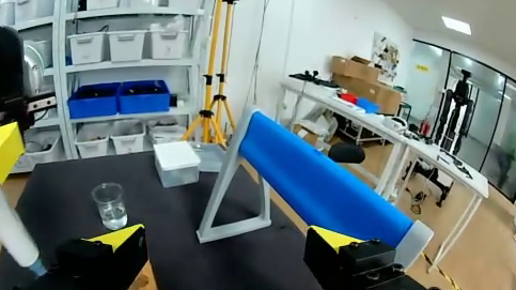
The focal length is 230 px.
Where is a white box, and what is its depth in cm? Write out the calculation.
Position in the image: (176, 161)
Edge pixels: (157, 167), (199, 159)
Size in pixels = √((199 − 157)² + (167 − 159)²) = 43 px
Physical size ≈ 11.2 cm
Distance from the camera = focal length × physical size ÷ size in pixels = 230 × 11.2 ÷ 43 = 59.9 cm
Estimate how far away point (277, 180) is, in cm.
26.7
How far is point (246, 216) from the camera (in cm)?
50.4
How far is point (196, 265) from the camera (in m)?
0.37
